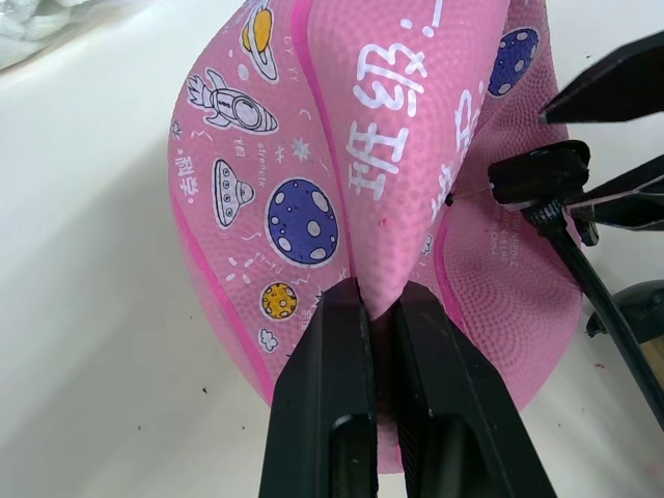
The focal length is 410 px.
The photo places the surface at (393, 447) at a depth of 8.0 cm.
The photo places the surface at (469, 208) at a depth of 17.7 cm.
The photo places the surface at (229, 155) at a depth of 13.1 cm.
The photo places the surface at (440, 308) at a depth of 7.6 cm.
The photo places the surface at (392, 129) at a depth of 6.8 cm.
